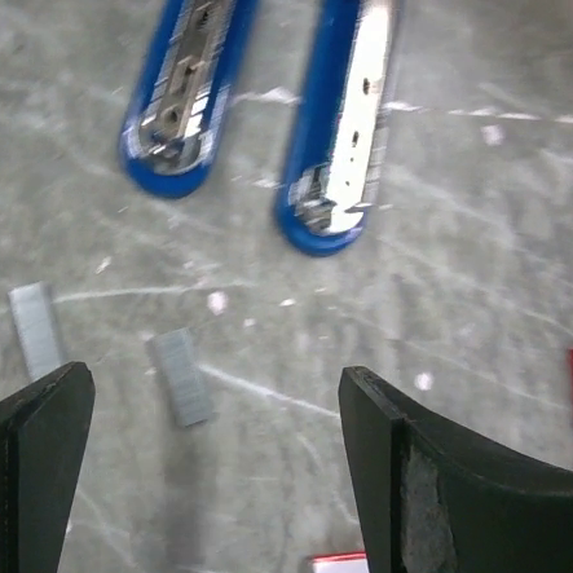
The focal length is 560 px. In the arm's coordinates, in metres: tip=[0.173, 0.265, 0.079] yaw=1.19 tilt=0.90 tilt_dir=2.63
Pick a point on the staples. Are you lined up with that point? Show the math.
Staples: at (180, 375)
Going straight down, the gripper lands at: (192, 358)
Offset right in the picture ≈ -0.004 m
Offset up in the picture ≈ -0.006 m
Picture right, in the arm's axes = (cos(yaw), sin(yaw)) = (cos(1.19), sin(1.19)) = (0.372, 0.928)
Picture up, in the arm's axes = (-sin(yaw), cos(yaw)) = (-0.928, 0.372)
Move = offset right × picture right + offset up × picture up = -0.004 × (0.372, 0.928) + (-0.006) × (-0.928, 0.372) = (0.004, -0.006) m
New position = tip + move = (0.173, 0.265) + (0.004, -0.006) = (0.177, 0.259) m
Length of the move = √(0.004² + (-0.006)²) = 0.007 m
Lined up (within 0.02 m)? 0.007 < 0.02, so yes
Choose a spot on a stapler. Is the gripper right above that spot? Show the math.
Stapler: at (183, 91)
Going straight down, the gripper lands at: (192, 358)
Offset right in the picture ≈ -0.005 m
Offset up in the picture ≈ 0.096 m
Picture right, in the arm's axes = (cos(yaw), sin(yaw)) = (cos(1.19), sin(1.19)) = (0.372, 0.928)
Picture up, in the arm's axes = (-sin(yaw), cos(yaw)) = (-0.928, 0.372)
Move = offset right × picture right + offset up × picture up = -0.005 × (0.372, 0.928) + 0.096 × (-0.928, 0.372) = (-0.091, 0.031) m
New position = tip + move = (0.173, 0.265) + (-0.091, 0.031) = (0.082, 0.296) m
Length of the move = √((-0.091)² + 0.031²) = 0.096 m
Lined up (within 0.02 m)? 0.096 ≥ 0.02, so no
